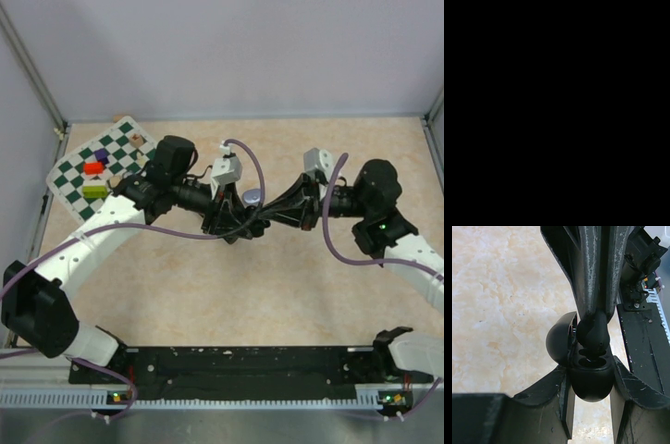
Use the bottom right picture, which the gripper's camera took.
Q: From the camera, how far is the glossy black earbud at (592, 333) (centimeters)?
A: about 9.5 cm
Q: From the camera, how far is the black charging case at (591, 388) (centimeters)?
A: about 9.7 cm
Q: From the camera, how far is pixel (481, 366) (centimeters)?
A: about 38.3 cm
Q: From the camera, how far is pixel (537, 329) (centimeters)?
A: about 42.8 cm
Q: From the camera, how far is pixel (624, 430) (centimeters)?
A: about 6.5 cm
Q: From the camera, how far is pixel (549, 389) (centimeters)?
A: about 8.3 cm
